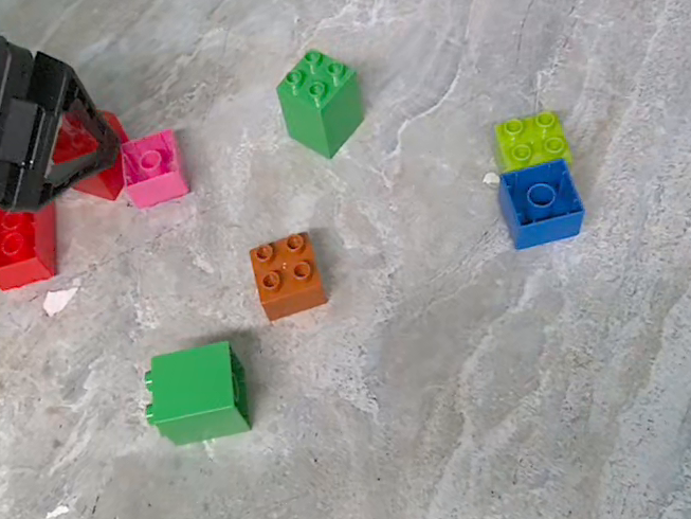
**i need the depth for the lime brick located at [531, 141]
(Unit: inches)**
14.8in

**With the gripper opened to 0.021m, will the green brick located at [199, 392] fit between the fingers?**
no

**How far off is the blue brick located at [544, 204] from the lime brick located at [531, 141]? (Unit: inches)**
1.5in

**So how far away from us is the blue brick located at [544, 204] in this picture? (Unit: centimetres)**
35.7cm

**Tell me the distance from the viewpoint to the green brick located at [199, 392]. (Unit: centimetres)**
33.1cm

